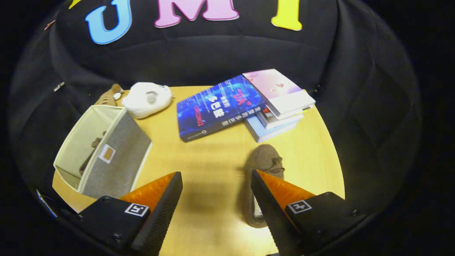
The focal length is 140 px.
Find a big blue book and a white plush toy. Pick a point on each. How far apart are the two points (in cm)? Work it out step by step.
Big blue book: at (218, 107), depth ≈ 42.2 cm
White plush toy: at (148, 98), depth ≈ 44.0 cm
Offset in the image plane ≈ 23.9 cm
Depth offset = 44.0 − 42.2 = 1.8 cm
Total distance = √(offset in the image plane² + depth offset²) = √(23.9² + 1.8²) = 24.0 cm
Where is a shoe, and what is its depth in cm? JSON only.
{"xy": [264, 159], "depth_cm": 28.9}
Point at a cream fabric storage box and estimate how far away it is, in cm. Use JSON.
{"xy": [108, 178], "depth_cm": 22.6}
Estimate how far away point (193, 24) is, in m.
0.469
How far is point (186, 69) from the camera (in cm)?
64.5
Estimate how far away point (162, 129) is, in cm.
47.7
